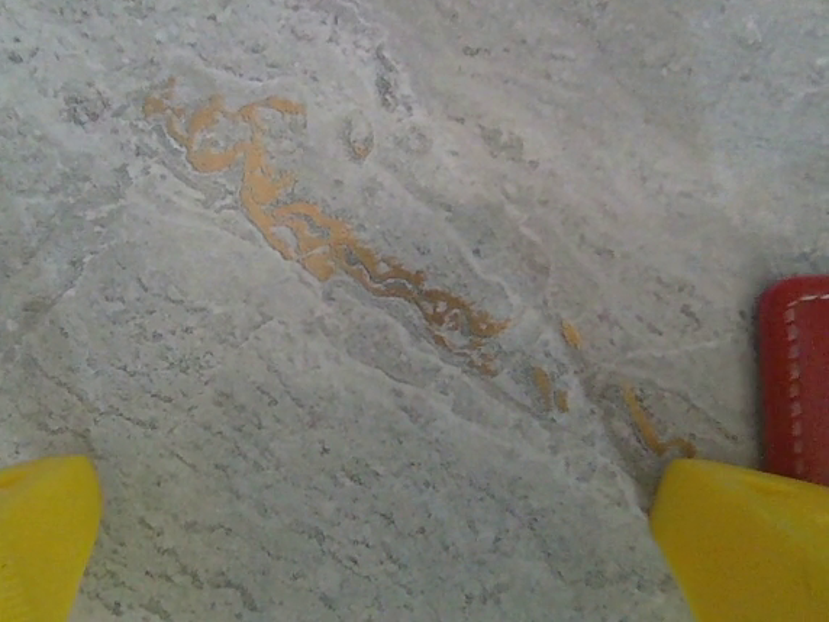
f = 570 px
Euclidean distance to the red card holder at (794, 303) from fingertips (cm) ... 7.2
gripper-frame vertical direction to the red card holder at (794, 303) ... up
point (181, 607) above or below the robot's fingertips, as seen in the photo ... below
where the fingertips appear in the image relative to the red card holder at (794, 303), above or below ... below
